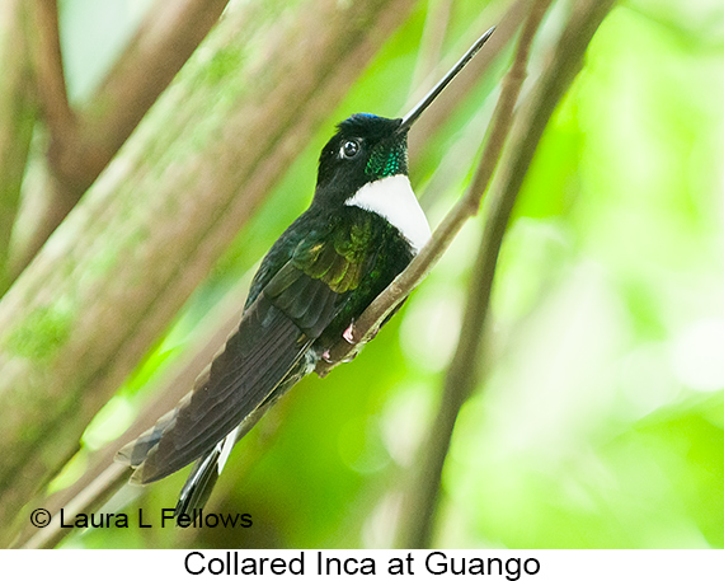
How big is the hummingbird at (299, 299) along its longest side in centimetres? Answer in JSON.

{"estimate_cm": 13.9}

What's the depth of the hummingbird at (299, 299) in this frame in centimetres? Answer in JSON.

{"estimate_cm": 25.4}

